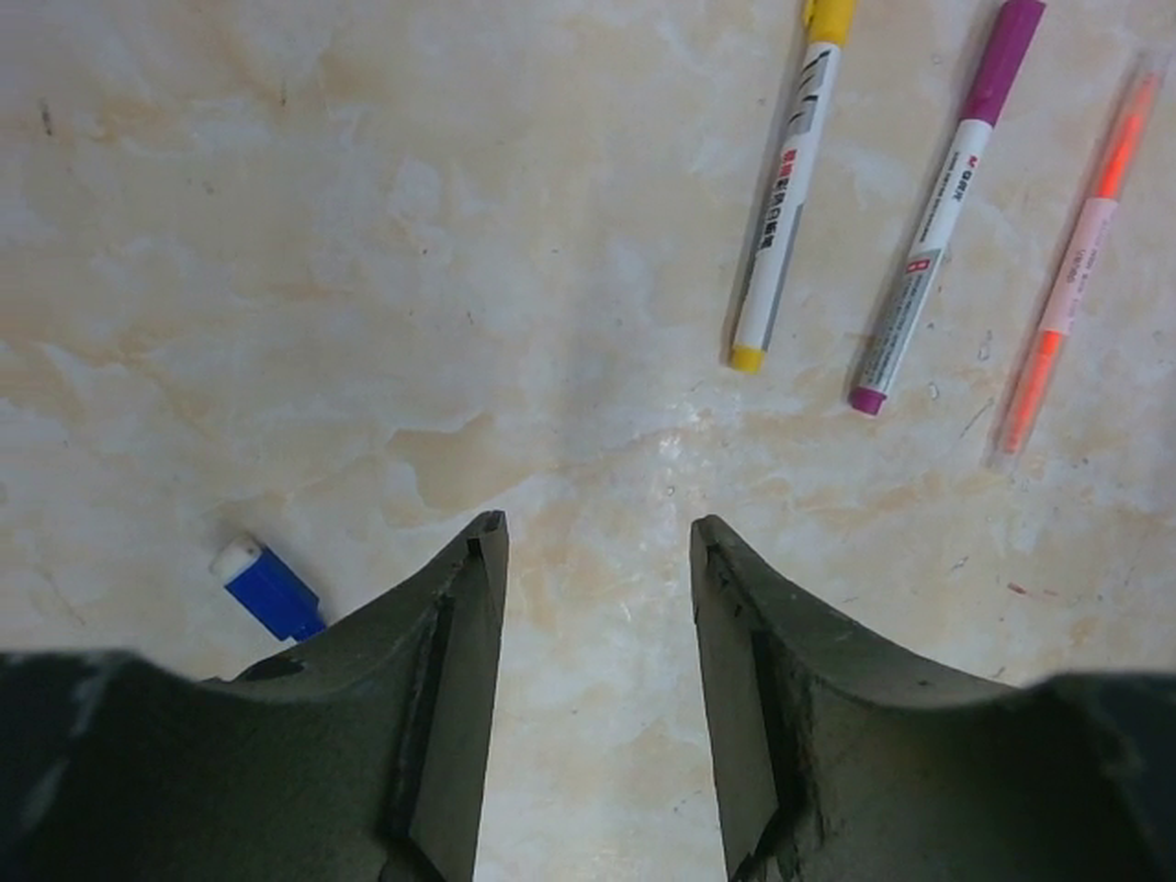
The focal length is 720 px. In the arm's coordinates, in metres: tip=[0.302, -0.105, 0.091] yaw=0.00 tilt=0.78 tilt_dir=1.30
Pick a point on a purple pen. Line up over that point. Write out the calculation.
Purple pen: pixel (1006, 35)
Spot straight below the gripper: (544, 474)
Gap right in the image ≈ 0.148 m
Gap up in the image ≈ 0.135 m
Image right, in the arm's axes = (cos(yaw), sin(yaw)) = (cos(0.00), sin(0.00)) = (1.000, 0.000)
Image up, in the arm's axes = (-sin(yaw), cos(yaw)) = (0.000, 1.000)
Move = gap right * image right + gap up * image up = 0.148 * (1.000, 0.000) + 0.135 * (0.000, 1.000) = (0.148, 0.135) m
Target = tip + move = (0.302, -0.105) + (0.148, 0.135) = (0.450, 0.030) m
Distance to move = sqrt(0.148^2 + 0.135^2) = 0.200 m
Lined up before the move (within 0.02 m)? 0.200 >= 0.02, so no
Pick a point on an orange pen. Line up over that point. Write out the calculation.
Orange pen: pixel (1092, 225)
Spot straight below the gripper: (544, 474)
Gap right in the image ≈ 0.193 m
Gap up in the image ≈ 0.080 m
Image right, in the arm's axes = (cos(yaw), sin(yaw)) = (cos(0.00), sin(0.00)) = (1.000, 0.000)
Image up, in the arm's axes = (-sin(yaw), cos(yaw)) = (0.000, 1.000)
Move = gap right * image right + gap up * image up = 0.193 * (1.000, 0.000) + 0.080 * (0.000, 1.000) = (0.193, 0.080) m
Target = tip + move = (0.302, -0.105) + (0.193, 0.080) = (0.495, -0.025) m
Distance to move = sqrt(0.193^2 + 0.080^2) = 0.209 m
Lined up before the move (within 0.02 m)? 0.209 >= 0.02, so no
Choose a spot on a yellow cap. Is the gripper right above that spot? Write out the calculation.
Yellow cap: pixel (835, 26)
Spot straight below the gripper: (544, 474)
Gap right in the image ≈ 0.087 m
Gap up in the image ≈ 0.132 m
Image right, in the arm's axes = (cos(yaw), sin(yaw)) = (cos(0.00), sin(0.00)) = (1.000, 0.000)
Image up, in the arm's axes = (-sin(yaw), cos(yaw)) = (0.000, 1.000)
Move = gap right * image right + gap up * image up = 0.087 * (1.000, 0.000) + 0.132 * (0.000, 1.000) = (0.087, 0.132) m
Target = tip + move = (0.302, -0.105) + (0.087, 0.132) = (0.389, 0.027) m
Distance to move = sqrt(0.087^2 + 0.132^2) = 0.158 m
Lined up (within 0.02 m)? 0.158 >= 0.02, so no
